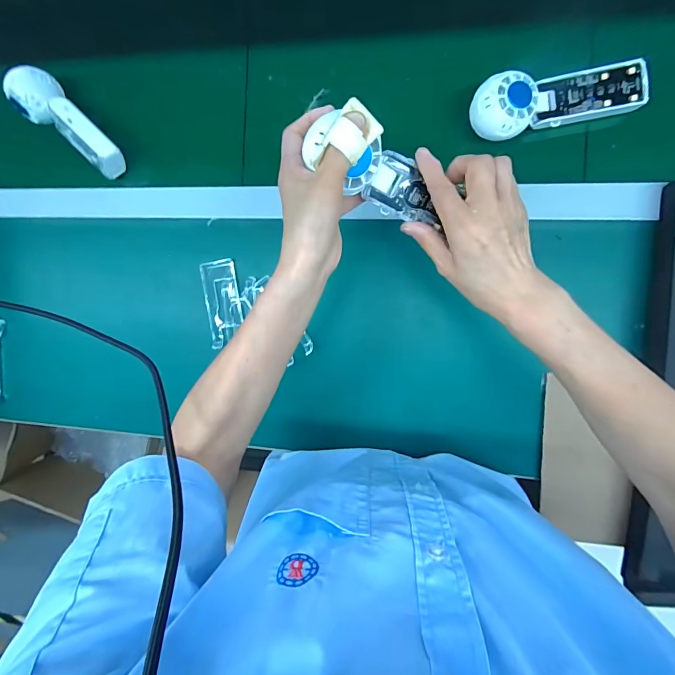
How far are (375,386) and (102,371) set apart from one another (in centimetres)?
49.6

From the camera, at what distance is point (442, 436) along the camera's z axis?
0.456 meters

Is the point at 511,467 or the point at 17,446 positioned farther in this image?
the point at 17,446

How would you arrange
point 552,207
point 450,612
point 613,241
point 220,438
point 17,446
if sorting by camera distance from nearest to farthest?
point 450,612 < point 220,438 < point 613,241 < point 552,207 < point 17,446

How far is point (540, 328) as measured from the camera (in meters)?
0.286

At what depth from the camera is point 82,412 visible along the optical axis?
65.2 cm

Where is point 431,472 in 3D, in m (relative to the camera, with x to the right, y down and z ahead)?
(0.085, 0.122, 0.355)

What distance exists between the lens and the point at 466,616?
0.199m

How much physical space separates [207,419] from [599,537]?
459 millimetres

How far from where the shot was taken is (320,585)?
7.89 inches

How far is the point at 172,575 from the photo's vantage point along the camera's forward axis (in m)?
0.180

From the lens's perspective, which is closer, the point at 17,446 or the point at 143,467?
the point at 143,467

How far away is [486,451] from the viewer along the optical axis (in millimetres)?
450

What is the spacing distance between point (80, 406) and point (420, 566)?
66.5cm

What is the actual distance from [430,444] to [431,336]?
5.08 inches

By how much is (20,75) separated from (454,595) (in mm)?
661

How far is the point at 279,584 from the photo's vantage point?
0.205 m

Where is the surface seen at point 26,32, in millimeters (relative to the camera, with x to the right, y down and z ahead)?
(-692, -679, 697)

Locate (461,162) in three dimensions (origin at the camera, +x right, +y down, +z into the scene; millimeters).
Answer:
(95, -137, 275)

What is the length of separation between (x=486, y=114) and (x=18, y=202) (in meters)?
0.702

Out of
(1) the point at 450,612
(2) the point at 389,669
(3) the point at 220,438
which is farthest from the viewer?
(3) the point at 220,438

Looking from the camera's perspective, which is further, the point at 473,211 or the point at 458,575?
the point at 473,211

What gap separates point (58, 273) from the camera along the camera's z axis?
19.00 inches
